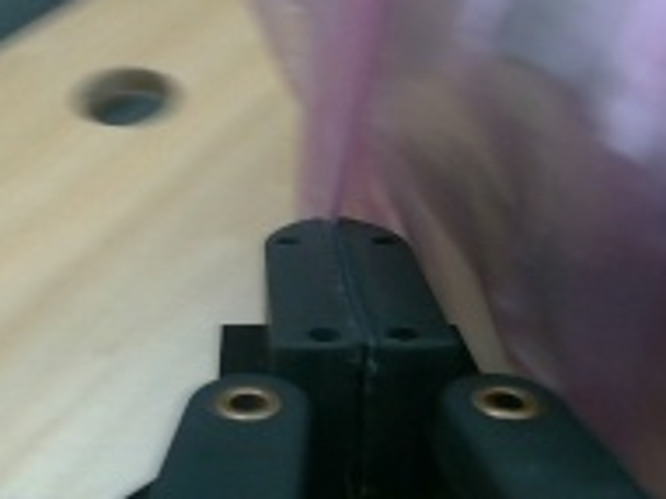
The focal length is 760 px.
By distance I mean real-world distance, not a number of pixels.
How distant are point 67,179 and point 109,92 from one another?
0.069 m

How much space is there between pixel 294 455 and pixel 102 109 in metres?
0.333

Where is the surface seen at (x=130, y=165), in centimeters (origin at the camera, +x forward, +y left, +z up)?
(33.9, 9.2, 3.8)

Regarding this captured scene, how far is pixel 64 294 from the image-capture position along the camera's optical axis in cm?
28.6

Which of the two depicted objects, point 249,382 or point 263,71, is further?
point 263,71

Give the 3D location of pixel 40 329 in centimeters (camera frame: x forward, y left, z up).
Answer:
(27.3, 10.9, -3.0)

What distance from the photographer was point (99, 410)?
25.2 centimetres

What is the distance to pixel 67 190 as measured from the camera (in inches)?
12.83

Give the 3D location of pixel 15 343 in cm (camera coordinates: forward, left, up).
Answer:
(26.8, 11.7, -3.5)

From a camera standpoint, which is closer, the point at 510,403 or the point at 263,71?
the point at 510,403

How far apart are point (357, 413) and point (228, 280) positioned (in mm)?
215

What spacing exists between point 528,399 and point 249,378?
2.8 cm

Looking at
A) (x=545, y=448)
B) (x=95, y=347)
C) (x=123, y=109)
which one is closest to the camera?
(x=545, y=448)

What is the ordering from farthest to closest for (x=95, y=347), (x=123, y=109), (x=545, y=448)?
(x=123, y=109) > (x=95, y=347) > (x=545, y=448)

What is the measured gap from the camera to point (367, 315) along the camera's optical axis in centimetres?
9.0

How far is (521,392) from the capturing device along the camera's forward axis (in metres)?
0.079

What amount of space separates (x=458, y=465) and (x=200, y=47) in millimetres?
370

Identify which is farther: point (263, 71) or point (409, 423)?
point (263, 71)

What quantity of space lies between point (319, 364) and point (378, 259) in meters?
0.026

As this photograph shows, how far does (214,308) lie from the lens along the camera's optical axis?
11.26 inches

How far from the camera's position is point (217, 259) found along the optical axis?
0.998 ft

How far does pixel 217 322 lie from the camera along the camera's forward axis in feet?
0.924

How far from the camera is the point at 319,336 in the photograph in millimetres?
87
